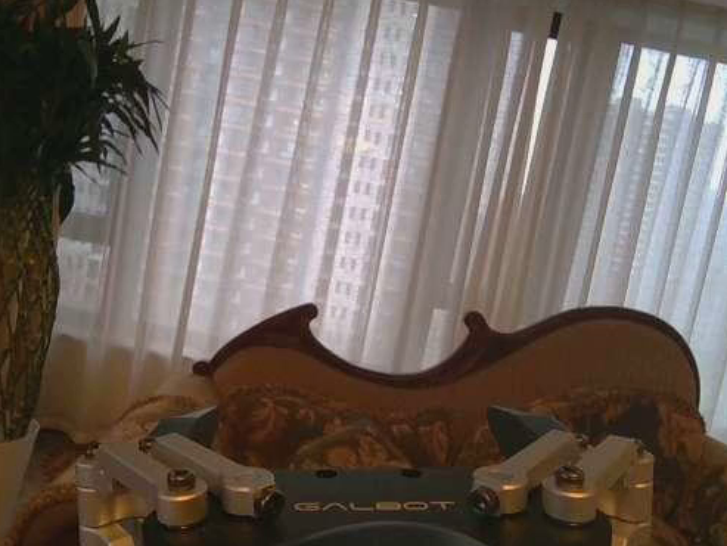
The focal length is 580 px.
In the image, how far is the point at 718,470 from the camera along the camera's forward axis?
5.581ft

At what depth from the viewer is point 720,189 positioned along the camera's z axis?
8.707ft

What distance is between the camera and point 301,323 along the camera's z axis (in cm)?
195.6

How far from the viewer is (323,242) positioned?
2526mm

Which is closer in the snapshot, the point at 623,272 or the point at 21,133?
the point at 21,133

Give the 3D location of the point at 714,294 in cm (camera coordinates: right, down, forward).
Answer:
(155.6, 9.6, 267.2)

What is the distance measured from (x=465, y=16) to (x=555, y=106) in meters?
0.55

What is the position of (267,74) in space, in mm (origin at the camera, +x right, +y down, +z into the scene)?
(-411, -846, 2465)

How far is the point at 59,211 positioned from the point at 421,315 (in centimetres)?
149.8

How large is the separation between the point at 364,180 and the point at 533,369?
107.3 centimetres

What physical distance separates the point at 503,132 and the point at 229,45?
4.046ft

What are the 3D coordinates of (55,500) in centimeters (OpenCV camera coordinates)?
(-56.3, 41.7, 101.2)

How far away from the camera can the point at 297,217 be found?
98.84 inches

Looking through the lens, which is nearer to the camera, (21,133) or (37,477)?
(21,133)

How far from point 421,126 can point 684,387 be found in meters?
1.41

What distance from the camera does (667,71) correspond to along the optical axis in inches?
102.94

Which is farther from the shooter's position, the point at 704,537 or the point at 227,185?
the point at 227,185

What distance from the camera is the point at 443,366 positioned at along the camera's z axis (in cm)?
199.0

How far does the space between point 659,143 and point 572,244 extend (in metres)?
0.58

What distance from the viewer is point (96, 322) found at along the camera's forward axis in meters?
2.50

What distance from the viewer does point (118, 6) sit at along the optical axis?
7.936 feet
